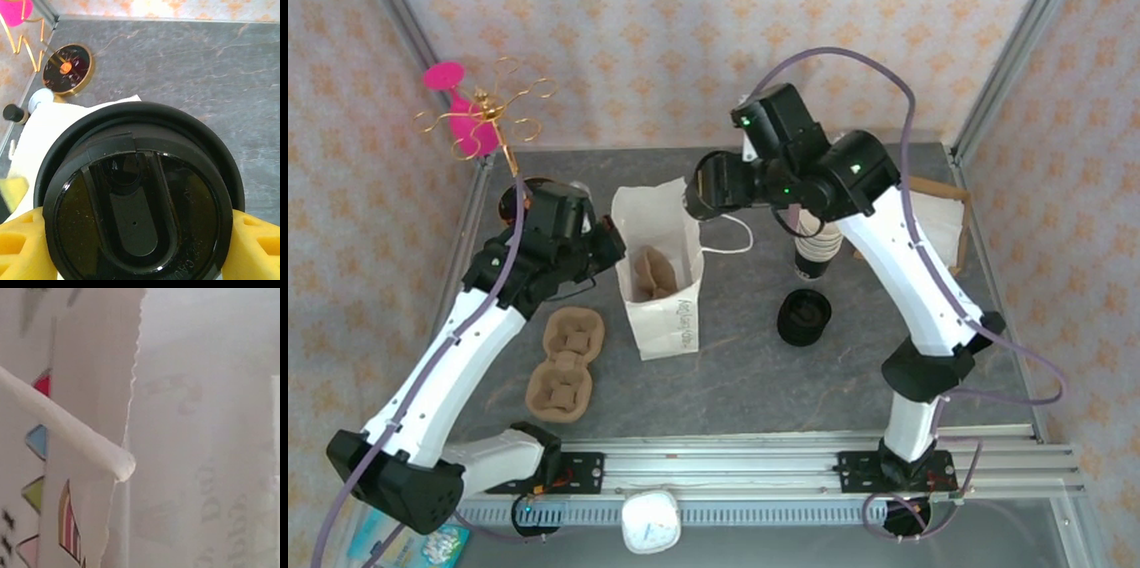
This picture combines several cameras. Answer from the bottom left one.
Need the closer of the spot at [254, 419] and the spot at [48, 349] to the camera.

It's the spot at [48, 349].

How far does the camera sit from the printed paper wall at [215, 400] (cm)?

22.1 cm, roughly.

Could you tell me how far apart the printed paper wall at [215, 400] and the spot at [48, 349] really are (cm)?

Roughly 12.3 cm.

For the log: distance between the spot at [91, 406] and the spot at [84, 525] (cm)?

That's roughly 2.2 cm.

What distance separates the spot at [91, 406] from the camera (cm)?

About 9.1 cm.

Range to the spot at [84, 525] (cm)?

8.6 cm, roughly.

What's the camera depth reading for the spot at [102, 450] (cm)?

It's roughly 8.2 cm from the lens.

